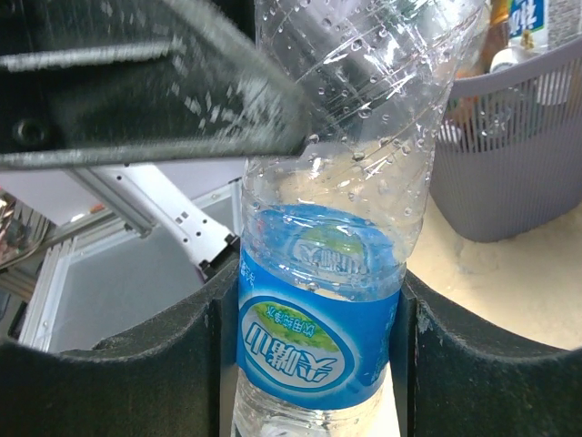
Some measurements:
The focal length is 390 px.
Find the depth of the surface at (x=317, y=294). Roughly is fine. Tell me briefly.
Around 10 cm.
Checking: how far is the surface at (x=96, y=147) from my camera right now? Roughly is fine. Answer in a sentence.
That's 10 cm.
Can you tell how far the surface at (x=397, y=24) is from the camera? Roughly is fine. Answer in a sentence.
It's roughly 9 cm from the lens.
Next: depth of the surface at (x=152, y=228) minus depth of the surface at (x=448, y=290). Roughly is fine. Tell me briefly.
35 cm, approximately.
